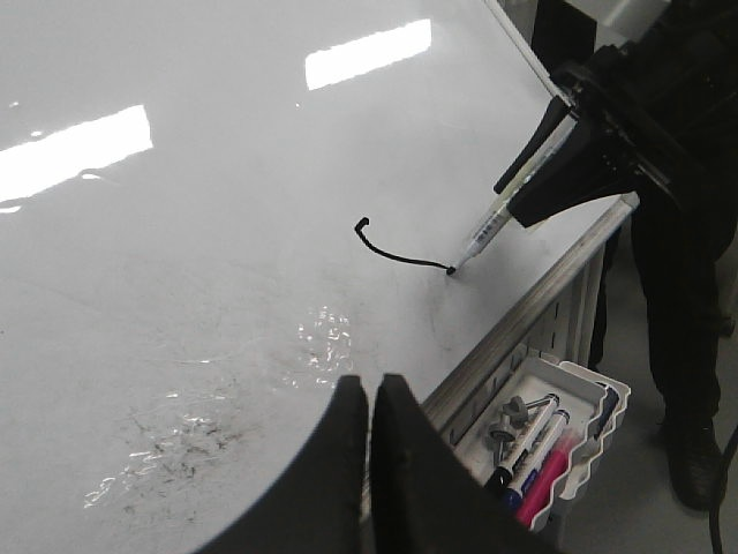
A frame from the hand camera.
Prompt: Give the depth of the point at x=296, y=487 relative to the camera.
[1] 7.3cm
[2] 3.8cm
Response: [1]

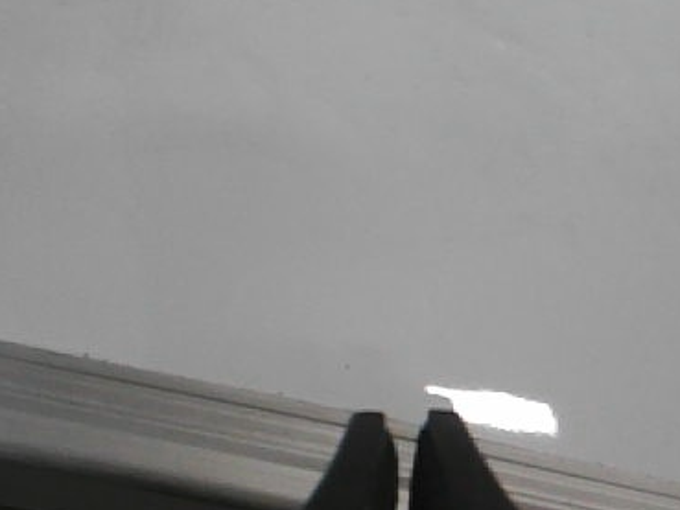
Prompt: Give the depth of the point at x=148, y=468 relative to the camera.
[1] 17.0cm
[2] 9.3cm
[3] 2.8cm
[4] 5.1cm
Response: [1]

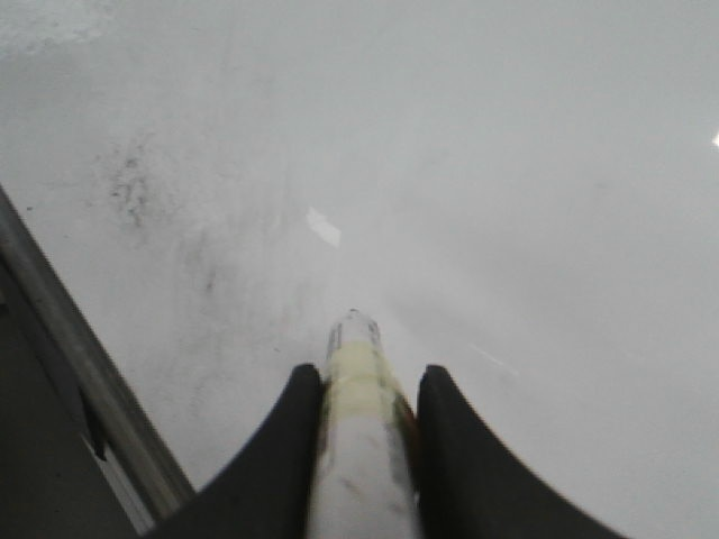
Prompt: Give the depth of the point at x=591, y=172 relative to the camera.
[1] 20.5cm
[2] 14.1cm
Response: [1]

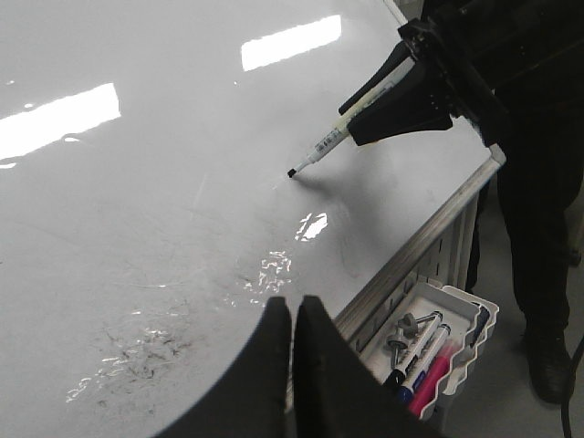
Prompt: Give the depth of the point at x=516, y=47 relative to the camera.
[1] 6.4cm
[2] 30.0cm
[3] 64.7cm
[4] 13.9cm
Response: [2]

